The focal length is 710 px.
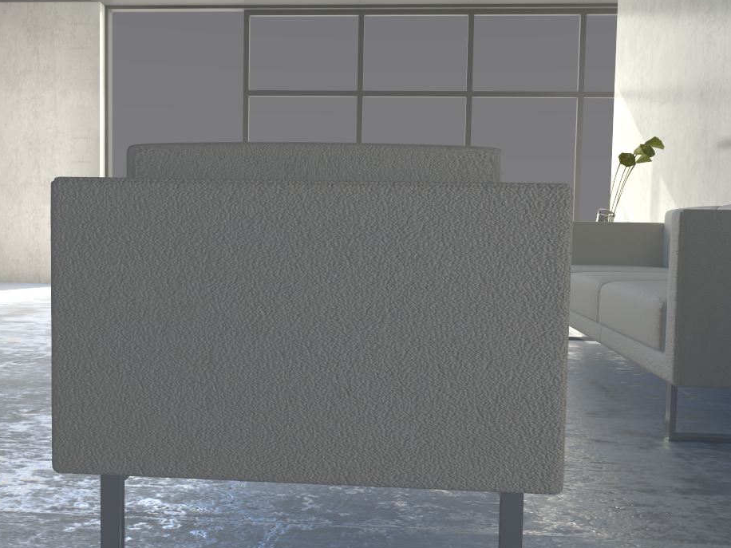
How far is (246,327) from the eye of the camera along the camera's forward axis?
1.01 meters

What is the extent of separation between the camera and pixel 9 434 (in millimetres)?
1755

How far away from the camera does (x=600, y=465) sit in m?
1.62

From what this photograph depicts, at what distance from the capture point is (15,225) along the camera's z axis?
250 inches

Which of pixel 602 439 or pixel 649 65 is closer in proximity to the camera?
pixel 602 439

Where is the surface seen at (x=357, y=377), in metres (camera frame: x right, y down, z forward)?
(-0.01, 0.15, 1.01)

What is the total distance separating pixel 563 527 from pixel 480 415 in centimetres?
42

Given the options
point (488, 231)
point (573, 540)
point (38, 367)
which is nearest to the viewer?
point (488, 231)

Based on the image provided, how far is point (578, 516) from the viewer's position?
1.33 m

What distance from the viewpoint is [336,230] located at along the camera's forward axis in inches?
39.2

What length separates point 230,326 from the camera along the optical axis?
101 cm

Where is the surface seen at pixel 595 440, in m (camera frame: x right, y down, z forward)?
(0.59, 0.43, 1.82)

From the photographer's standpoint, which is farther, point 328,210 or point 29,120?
point 29,120

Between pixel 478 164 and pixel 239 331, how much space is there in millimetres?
425

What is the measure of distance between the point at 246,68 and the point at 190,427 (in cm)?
573

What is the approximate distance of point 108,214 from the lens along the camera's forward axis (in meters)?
1.01

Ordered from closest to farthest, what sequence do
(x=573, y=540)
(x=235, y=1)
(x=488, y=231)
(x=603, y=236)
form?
(x=488, y=231)
(x=573, y=540)
(x=603, y=236)
(x=235, y=1)

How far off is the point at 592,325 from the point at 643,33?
284cm

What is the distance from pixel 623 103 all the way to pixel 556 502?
13.6 feet

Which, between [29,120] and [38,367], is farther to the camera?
[29,120]

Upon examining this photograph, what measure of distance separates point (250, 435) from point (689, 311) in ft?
4.00

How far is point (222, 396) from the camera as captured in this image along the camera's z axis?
1.02 metres

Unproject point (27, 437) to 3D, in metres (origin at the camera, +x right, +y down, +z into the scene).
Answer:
(-0.83, 0.40, 1.73)
